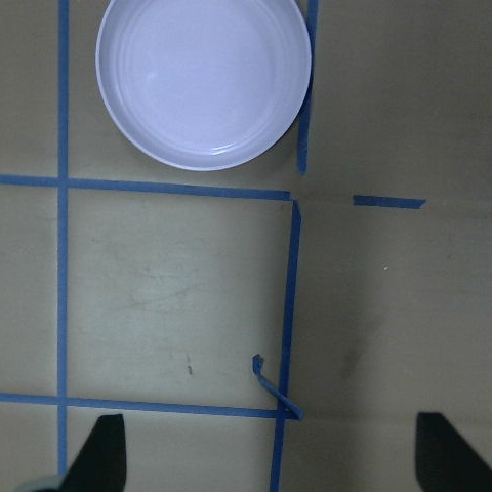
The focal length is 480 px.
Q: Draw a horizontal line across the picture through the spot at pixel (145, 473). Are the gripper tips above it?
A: Yes.
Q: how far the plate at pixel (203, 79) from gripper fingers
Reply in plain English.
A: approx 38.4 centimeters
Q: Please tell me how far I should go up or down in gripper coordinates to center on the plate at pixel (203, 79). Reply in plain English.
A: You'd move 18.8 centimeters up.
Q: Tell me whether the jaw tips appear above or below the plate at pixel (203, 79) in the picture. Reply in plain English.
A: The jaw tips appear below the plate at pixel (203, 79) in the picture.
